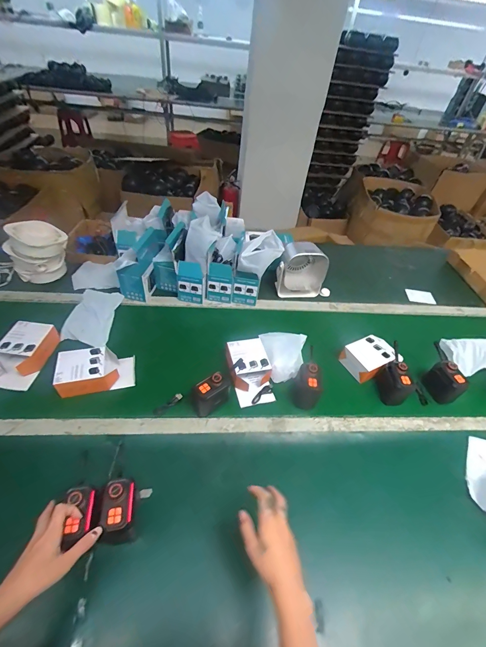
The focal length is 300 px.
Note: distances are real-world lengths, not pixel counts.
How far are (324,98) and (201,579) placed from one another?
111.10 inches

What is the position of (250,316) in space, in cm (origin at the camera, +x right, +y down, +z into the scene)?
(2.8, -2.5, 107.5)

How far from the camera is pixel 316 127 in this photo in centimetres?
242.1

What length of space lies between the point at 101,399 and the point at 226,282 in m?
0.53

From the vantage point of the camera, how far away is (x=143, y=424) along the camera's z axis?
0.73m

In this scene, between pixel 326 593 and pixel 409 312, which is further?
pixel 409 312

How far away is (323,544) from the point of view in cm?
59.2

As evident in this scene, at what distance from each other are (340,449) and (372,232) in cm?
186.5

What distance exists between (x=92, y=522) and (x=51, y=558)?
75 millimetres

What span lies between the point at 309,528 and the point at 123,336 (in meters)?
0.70

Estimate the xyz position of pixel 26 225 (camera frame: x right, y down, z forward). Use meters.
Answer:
(-0.709, -0.322, 0.983)

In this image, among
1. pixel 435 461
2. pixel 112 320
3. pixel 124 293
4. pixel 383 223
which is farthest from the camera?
pixel 383 223

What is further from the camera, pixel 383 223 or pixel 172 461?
pixel 383 223

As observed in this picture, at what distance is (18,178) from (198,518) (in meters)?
2.40

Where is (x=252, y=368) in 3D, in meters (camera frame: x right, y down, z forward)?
(0.026, 0.119, 0.794)

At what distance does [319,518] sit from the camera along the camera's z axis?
62.3cm

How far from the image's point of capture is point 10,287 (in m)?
1.08

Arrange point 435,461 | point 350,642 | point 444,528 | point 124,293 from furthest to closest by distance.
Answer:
point 124,293
point 435,461
point 444,528
point 350,642

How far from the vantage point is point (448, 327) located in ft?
3.44

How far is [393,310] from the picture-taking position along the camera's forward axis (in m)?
1.13

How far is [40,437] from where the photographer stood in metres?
0.70

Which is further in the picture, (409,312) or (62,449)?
(409,312)

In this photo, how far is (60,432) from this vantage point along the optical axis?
0.70 metres
